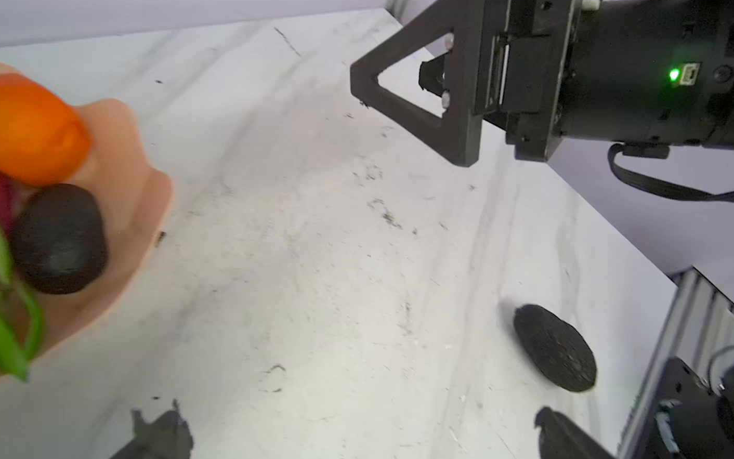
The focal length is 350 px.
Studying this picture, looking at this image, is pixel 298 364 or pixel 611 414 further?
pixel 611 414

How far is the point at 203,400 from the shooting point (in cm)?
26.7

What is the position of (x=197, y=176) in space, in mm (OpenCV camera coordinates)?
(-180, -52, 372)

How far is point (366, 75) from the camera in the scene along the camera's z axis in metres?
0.181

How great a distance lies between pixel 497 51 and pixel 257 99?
39.0 centimetres

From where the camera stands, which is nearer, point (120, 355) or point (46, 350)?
point (46, 350)

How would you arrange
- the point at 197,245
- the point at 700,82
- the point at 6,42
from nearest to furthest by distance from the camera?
the point at 700,82, the point at 197,245, the point at 6,42

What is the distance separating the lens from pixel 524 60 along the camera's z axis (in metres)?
0.144

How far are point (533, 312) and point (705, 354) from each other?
31.1 cm

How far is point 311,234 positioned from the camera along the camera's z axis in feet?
1.245

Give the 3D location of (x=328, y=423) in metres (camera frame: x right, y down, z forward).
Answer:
(-0.032, 0.149, 0.287)

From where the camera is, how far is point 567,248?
506 millimetres

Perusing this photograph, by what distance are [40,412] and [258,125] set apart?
325 millimetres

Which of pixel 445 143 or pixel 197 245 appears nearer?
pixel 445 143

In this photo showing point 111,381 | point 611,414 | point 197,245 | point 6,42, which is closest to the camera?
point 111,381

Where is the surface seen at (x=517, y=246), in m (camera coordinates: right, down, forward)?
(0.202, 0.022, 0.474)

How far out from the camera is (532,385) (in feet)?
1.201

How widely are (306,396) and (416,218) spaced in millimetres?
236

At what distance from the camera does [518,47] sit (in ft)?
0.471

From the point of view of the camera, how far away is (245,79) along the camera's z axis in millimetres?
478

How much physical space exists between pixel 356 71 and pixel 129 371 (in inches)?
10.20

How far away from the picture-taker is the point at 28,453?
0.730 ft

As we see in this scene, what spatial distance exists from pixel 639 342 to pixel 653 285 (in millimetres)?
121
